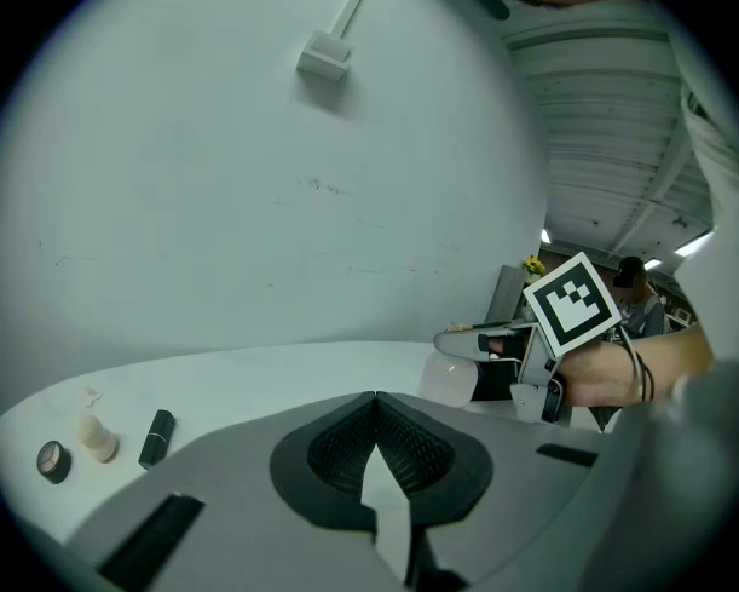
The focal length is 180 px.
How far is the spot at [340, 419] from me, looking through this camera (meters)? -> Somewhere near 0.071 m.
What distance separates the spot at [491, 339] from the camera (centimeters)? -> About 17.1 cm from the camera.
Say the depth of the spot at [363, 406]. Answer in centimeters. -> 8.6 cm.
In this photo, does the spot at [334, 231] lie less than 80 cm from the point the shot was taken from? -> Yes
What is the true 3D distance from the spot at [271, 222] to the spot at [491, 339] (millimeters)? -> Approximately 355 mm.
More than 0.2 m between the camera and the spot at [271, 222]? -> Yes
